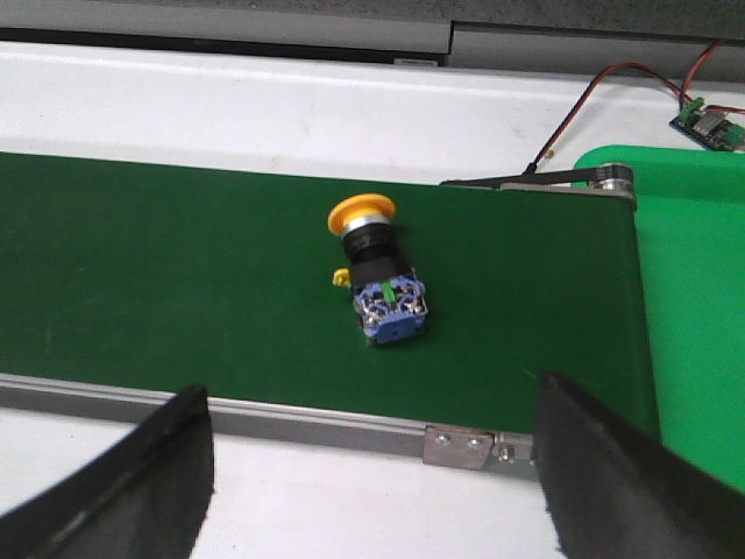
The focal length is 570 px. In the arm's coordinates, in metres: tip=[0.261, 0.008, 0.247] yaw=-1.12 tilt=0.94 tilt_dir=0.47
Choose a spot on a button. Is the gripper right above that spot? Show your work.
Button: pixel (380, 277)
Spot straight below the gripper: (393, 544)
Gap right in the picture ≈ -0.002 m
Gap up in the picture ≈ 0.115 m
Picture right, in the arm's axes = (cos(yaw), sin(yaw)) = (cos(-1.12), sin(-1.12)) = (0.436, -0.900)
Picture up, in the arm's axes = (-sin(yaw), cos(yaw)) = (0.900, 0.436)
Move = gap right × picture right + gap up × picture up = -0.002 × (0.436, -0.900) + 0.115 × (0.900, 0.436) = (0.103, 0.052) m
Target = tip + move = (0.261, 0.008) + (0.103, 0.052) = (0.364, 0.060) m
Length of the move = √(0.103² + 0.052²) = 0.115 m
Lined up (within 0.02 m)? 0.115 ≥ 0.02, so no
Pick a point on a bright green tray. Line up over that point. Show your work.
Bright green tray: pixel (687, 315)
Spot straight below the gripper: (393, 544)
Gap right in the picture ≈ 0.192 m
Gap up in the picture ≈ 0.139 m
Picture right, in the arm's axes = (cos(yaw), sin(yaw)) = (cos(-1.12), sin(-1.12)) = (0.436, -0.900)
Picture up, in the arm's axes = (-sin(yaw), cos(yaw)) = (0.900, 0.436)
Move = gap right × picture right + gap up × picture up = 0.192 × (0.436, -0.900) + 0.139 × (0.900, 0.436) = (0.209, -0.112) m
Target = tip + move = (0.261, 0.008) + (0.209, -0.112) = (0.470, -0.104) m
Length of the move = √(0.209² + (-0.112)²) = 0.237 m
Lined up before the move (within 0.02 m)? 0.237 ≥ 0.02, so no
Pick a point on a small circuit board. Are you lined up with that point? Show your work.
Small circuit board: pixel (708, 126)
Spot straight below the gripper: (393, 544)
Gap right in the picture ≈ 0.249 m
Gap up in the picture ≈ 0.294 m
Picture right, in the arm's axes = (cos(yaw), sin(yaw)) = (cos(-1.12), sin(-1.12)) = (0.436, -0.900)
Picture up, in the arm's axes = (-sin(yaw), cos(yaw)) = (0.900, 0.436)
Move = gap right × picture right + gap up × picture up = 0.249 × (0.436, -0.900) + 0.294 × (0.900, 0.436) = (0.373, -0.096) m
Target = tip + move = (0.261, 0.008) + (0.373, -0.096) = (0.634, -0.088) m
Length of the move = √(0.373² + (-0.096)²) = 0.385 m
Lined up (within 0.02 m)? 0.385 ≥ 0.02, so no
